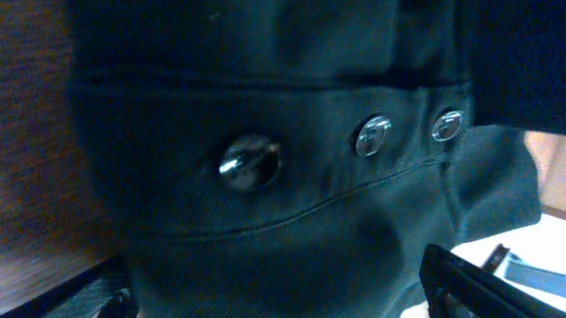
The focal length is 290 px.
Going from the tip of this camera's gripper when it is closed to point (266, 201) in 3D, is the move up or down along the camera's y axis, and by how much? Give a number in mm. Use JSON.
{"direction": "up", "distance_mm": 24}

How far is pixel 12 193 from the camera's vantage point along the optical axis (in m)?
0.072

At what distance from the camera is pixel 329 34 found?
2.46 inches

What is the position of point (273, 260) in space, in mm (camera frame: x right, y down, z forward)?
(-2, 25, 70)

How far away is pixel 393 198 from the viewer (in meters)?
0.094

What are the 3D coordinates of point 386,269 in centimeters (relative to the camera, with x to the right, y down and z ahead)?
(3.2, 3.5, 9.0)

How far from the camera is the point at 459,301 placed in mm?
76

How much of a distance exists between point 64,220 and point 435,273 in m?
0.109

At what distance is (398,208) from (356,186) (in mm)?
26

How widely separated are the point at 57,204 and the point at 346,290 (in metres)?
0.083

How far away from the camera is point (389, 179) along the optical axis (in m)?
0.089

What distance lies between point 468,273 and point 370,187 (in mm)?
32

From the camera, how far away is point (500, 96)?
0.323 ft

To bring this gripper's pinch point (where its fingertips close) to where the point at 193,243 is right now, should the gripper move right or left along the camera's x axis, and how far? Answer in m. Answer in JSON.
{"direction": "left", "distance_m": 0.018}

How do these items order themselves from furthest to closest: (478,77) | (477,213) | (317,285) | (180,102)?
(477,213) > (478,77) > (317,285) > (180,102)

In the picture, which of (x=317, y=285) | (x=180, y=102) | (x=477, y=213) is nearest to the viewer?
(x=180, y=102)

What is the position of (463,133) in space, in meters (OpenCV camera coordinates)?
(0.066, -0.009, 0.104)

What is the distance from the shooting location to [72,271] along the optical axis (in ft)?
0.279

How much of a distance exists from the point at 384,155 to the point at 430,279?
43 mm

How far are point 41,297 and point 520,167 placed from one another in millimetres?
192

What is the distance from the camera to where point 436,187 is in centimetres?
11.2

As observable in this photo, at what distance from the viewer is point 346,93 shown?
65 mm

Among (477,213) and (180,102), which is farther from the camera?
(477,213)

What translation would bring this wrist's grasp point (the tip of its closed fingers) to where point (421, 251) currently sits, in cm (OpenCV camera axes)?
(5.3, 0.1, 1.3)

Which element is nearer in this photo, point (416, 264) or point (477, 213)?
point (416, 264)

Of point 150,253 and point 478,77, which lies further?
point 478,77

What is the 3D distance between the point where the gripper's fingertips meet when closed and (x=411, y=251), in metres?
0.047
